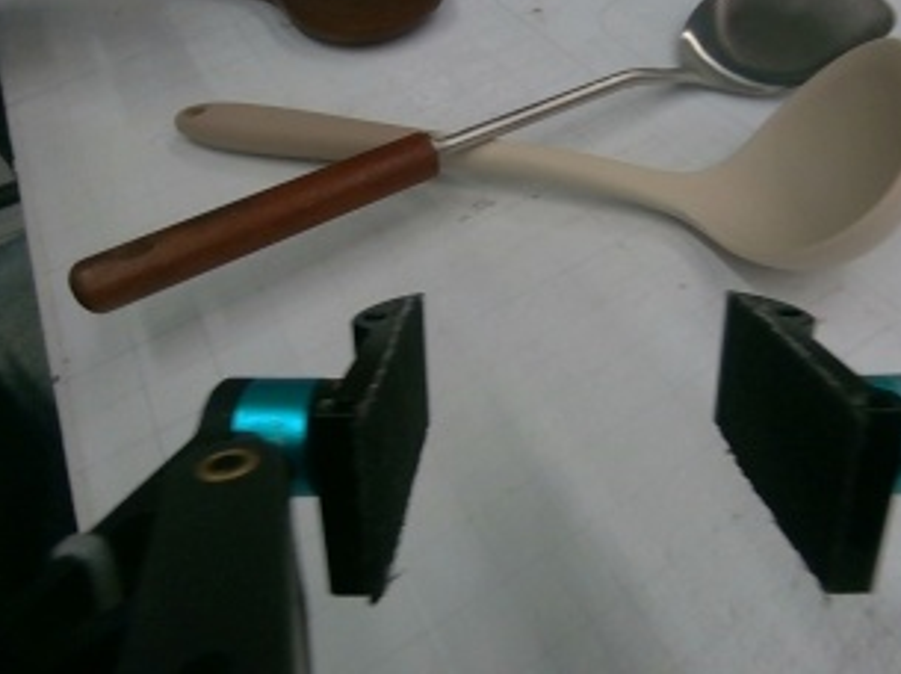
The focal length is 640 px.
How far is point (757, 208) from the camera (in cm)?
21.9
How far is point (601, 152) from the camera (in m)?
0.265
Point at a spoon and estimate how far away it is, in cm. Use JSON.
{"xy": [804, 196], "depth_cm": 20.8}
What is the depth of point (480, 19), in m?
0.337
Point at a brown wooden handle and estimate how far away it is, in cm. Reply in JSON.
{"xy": [175, 252], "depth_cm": 20.3}
